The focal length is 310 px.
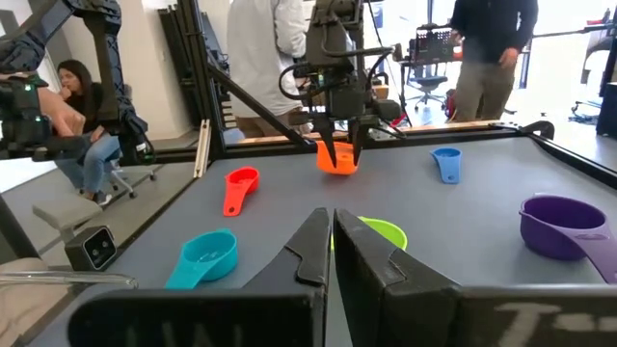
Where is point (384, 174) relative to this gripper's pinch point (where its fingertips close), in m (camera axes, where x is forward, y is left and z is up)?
(0.531, -0.142, 0.017)

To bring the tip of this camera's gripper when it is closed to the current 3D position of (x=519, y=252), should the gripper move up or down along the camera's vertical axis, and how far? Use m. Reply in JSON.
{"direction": "down", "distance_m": 0.076}

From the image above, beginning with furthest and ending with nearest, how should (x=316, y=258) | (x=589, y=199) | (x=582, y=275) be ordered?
1. (x=589, y=199)
2. (x=582, y=275)
3. (x=316, y=258)

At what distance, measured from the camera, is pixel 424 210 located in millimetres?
495

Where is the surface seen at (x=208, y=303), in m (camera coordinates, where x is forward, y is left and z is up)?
(0.034, 0.011, -0.014)

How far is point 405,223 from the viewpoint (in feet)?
1.530

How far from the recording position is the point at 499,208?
1.576 feet

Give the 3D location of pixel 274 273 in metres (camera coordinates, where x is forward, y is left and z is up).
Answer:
(0.064, 0.007, -0.020)

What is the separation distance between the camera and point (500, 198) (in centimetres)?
51.2

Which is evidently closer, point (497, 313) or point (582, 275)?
point (497, 313)

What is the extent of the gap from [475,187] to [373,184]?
180 mm

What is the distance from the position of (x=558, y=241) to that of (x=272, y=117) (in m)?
0.607

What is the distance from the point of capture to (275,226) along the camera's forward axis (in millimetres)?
481

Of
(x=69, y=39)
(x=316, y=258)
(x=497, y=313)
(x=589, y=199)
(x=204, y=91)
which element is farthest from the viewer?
(x=69, y=39)

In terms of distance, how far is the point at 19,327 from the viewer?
0.309 m

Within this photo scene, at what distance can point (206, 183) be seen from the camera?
65.6 cm

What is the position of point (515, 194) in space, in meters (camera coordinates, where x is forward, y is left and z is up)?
(0.519, -0.345, -0.033)

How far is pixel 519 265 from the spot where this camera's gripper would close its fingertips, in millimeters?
349

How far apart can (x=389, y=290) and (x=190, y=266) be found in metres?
0.349

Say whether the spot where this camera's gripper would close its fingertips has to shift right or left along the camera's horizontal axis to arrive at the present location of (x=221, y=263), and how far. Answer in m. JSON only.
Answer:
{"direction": "left", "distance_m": 0.115}

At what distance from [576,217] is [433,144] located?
0.468 meters

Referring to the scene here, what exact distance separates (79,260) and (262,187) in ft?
1.048

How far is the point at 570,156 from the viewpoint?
0.636 m

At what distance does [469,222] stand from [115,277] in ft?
1.524

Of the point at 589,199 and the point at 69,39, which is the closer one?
the point at 589,199

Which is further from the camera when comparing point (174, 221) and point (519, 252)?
point (174, 221)

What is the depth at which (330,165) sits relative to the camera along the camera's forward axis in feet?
1.953
